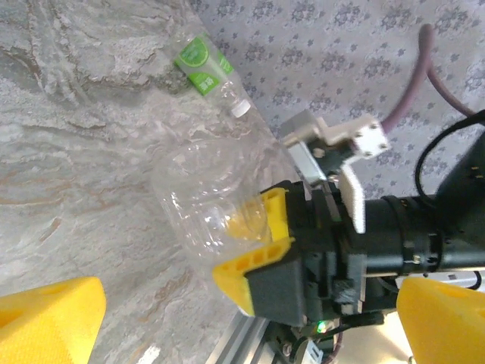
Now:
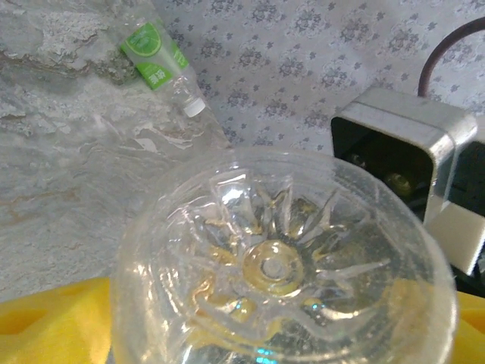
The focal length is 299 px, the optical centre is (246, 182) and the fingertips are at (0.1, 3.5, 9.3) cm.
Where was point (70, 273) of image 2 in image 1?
[143, 249]
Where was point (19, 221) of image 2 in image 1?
[105, 207]
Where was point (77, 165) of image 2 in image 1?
[145, 163]
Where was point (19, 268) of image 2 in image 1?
[107, 243]
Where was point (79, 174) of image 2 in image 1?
[147, 170]
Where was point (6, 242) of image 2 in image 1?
[97, 223]
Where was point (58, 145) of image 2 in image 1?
[130, 148]
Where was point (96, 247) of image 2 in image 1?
[162, 230]
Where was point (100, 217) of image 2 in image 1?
[164, 205]
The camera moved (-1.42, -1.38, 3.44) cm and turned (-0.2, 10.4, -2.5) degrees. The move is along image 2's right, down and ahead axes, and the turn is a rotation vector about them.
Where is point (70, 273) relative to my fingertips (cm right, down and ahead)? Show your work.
Match in image 1: (143, 249)
Lens distortion: small
Without the rotation = (143, 249) rotated by (0.2, -10.4, 2.5) degrees = (74, 247)
Disparity in y = 247 - 273 = -26 px
Pixels from centre = 247 - 182 = 65 px
Depth = (focal length * move down - pixels from centre * move ahead) / disparity = (299 * (-1.38) - 65 * 3.44) / (-26) = (-412.62 - 223.6) / (-26) = -636.22 / (-26) = 24.5 cm
Right of the camera ≈ -14.7 cm
Down from the camera ≈ 7.6 cm
Offset = (right, down, depth) - fingertips = (-14.7, 7.6, 24.5) - (0.1, 3.5, 9.3) = (-14.8, 4.1, 15.2) cm
Would the fingertips close on that exact spot? no
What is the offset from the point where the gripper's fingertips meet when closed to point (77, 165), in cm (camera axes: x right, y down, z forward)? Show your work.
Match in image 1: (145, 163)
Lens distortion: small
Without the rotation = (145, 163) rotated by (0.2, -10.4, 2.5) degrees = (81, 154)
Disparity in y = 154 - 165 = -11 px
Pixels from centre = 154 - 182 = -28 px
Depth = (focal length * move down - pixels from centre * move ahead) / disparity = (299 * (-1.38) - (-28) * 3.44) / (-11) = (-412.62 - (-96.32)) / (-11) = -316.3 / (-11) = 28.8 cm
Right of the camera = (x - centre x) * depth / focal length = (77 - 246) * 28.8 / 299 = -16.3 cm
Down from the camera = (y - centre y) * depth / focal length = (165 - 182) * 28.8 / 299 = -1.6 cm
Offset = (right, down, depth) - fingertips = (-16.3, -1.6, 28.8) - (0.1, 3.5, 9.3) = (-16.4, -5.1, 19.5) cm
Would the fingertips close on that exact spot? no
